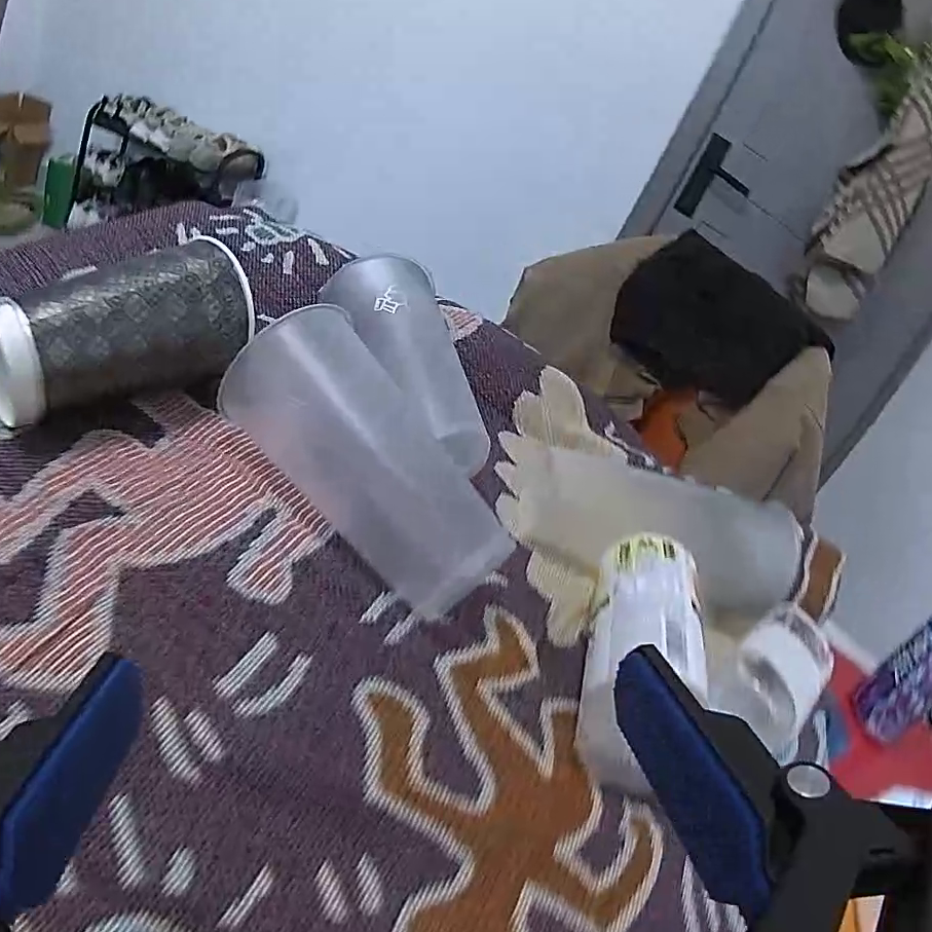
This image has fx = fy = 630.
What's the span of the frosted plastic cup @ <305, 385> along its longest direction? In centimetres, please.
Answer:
16.2cm end to end.
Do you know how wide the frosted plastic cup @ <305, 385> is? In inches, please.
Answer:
Approximately 2.8in.
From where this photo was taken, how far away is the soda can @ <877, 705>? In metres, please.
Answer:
0.361m or so.
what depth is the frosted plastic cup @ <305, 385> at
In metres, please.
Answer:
That's 0.311m.
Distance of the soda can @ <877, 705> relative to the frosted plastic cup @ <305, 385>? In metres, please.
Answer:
Estimated: 0.494m.
